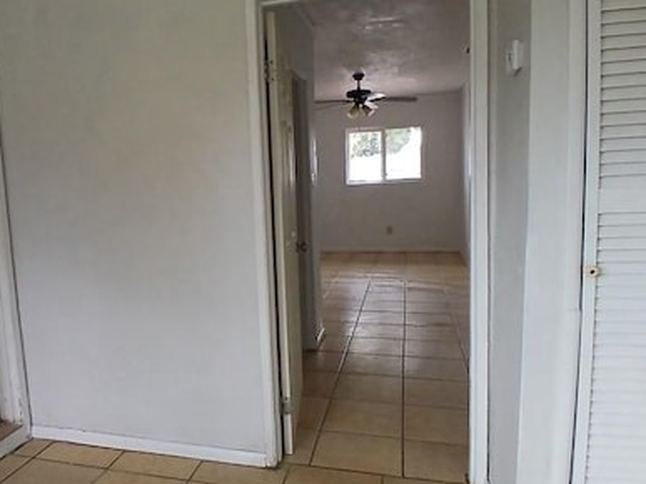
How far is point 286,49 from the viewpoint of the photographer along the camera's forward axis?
109 inches

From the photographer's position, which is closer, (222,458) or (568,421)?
(568,421)

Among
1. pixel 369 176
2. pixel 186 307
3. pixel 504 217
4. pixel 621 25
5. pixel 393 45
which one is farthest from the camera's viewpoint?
pixel 369 176

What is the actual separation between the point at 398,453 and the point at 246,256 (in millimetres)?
1184

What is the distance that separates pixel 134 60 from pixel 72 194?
69 cm

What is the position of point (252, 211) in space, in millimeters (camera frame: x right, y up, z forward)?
(-311, 133, 2087)

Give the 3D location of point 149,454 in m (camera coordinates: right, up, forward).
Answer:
(-0.85, -1.04, 2.32)

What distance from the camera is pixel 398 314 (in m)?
4.68

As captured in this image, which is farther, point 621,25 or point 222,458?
point 222,458

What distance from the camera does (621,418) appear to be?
1.49 meters

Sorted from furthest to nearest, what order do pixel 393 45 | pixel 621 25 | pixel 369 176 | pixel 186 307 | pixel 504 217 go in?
pixel 369 176
pixel 393 45
pixel 186 307
pixel 504 217
pixel 621 25

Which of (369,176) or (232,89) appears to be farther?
(369,176)

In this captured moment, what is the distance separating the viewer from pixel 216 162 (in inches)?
81.7

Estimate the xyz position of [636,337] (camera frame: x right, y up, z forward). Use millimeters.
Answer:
(800, -248, 1445)

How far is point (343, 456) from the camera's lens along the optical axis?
2.37 meters

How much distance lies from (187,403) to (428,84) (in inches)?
220

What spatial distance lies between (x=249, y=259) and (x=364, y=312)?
9.18 ft

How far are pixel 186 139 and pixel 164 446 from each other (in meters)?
1.47

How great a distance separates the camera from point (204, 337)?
2210 millimetres

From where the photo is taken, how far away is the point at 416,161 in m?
8.12

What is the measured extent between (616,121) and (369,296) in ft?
13.6

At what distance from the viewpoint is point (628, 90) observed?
1363 mm

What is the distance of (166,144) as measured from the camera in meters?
2.09
